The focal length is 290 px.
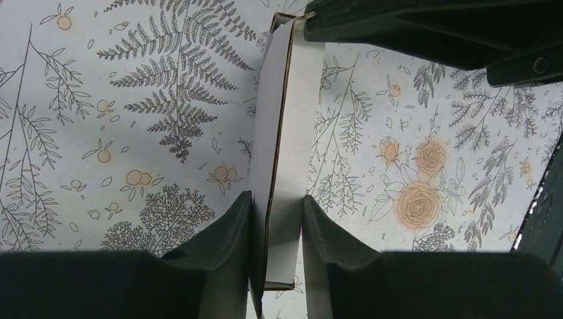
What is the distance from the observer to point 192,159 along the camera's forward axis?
205 millimetres

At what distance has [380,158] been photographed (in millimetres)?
230

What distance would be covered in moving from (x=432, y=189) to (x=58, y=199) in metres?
0.284

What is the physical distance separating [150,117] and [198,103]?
0.114 feet

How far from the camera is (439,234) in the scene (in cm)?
24.7

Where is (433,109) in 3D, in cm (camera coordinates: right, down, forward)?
(12.4, -4.3, 23.4)

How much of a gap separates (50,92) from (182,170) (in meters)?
0.098

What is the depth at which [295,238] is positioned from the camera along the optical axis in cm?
13.8

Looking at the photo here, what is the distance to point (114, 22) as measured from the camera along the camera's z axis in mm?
188

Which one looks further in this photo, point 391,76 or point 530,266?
point 391,76

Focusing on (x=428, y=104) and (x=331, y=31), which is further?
(x=428, y=104)

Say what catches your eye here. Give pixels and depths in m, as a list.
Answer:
- paper box [273, 127]: 0.136 m

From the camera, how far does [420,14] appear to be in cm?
9.6

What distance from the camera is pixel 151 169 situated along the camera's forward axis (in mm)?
201

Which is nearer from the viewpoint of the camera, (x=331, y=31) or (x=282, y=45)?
(x=331, y=31)

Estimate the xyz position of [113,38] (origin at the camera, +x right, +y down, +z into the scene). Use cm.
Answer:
(-11.3, -8.3, 18.8)

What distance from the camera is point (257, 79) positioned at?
0.207 meters

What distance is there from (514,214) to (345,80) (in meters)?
0.202
